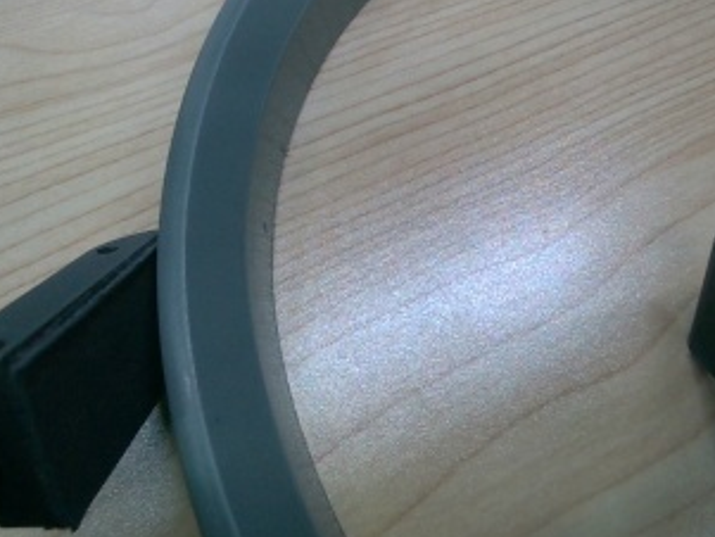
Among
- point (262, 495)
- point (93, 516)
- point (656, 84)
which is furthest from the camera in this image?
point (656, 84)

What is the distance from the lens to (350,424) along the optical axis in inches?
3.58

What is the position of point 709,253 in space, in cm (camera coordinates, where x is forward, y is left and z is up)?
(9.8, -7.2, 0.3)

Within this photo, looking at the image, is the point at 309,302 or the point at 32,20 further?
the point at 32,20

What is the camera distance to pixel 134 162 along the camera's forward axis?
0.378ft

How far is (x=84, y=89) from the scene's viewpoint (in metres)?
0.124

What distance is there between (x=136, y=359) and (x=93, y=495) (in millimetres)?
18

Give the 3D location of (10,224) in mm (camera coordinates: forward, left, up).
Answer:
(112, 70, 9)

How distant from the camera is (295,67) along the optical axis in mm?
111

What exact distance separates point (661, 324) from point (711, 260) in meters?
0.019

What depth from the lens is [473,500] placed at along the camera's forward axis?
0.278 feet

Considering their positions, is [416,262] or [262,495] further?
[416,262]

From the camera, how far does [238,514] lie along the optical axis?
6.3cm

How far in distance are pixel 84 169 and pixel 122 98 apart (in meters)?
0.019

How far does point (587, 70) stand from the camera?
117 millimetres

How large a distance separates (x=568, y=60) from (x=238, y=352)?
0.331ft

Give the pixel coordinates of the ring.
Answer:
[203,276]

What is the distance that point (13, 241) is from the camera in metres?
0.110
